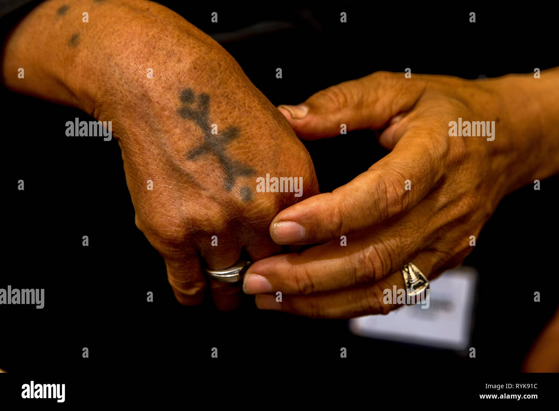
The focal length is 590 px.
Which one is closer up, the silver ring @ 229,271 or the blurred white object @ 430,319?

silver ring

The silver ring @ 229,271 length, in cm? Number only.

1.9

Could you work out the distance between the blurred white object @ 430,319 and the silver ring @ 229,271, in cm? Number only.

28.1

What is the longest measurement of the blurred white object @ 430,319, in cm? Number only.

9.9

